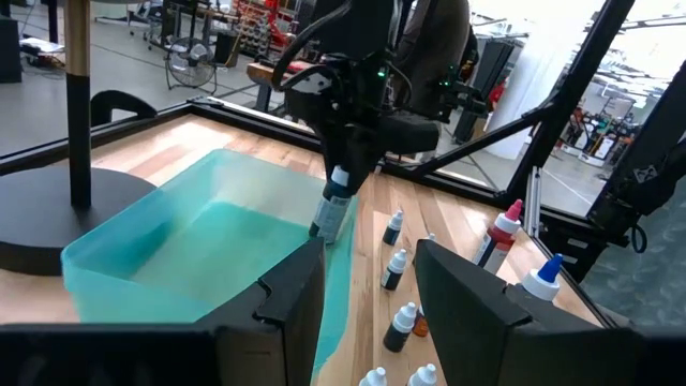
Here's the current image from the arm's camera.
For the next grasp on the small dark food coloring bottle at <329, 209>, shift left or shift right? Left
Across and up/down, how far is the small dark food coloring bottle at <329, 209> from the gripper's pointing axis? 3.0 cm to the left; 9.9 cm down
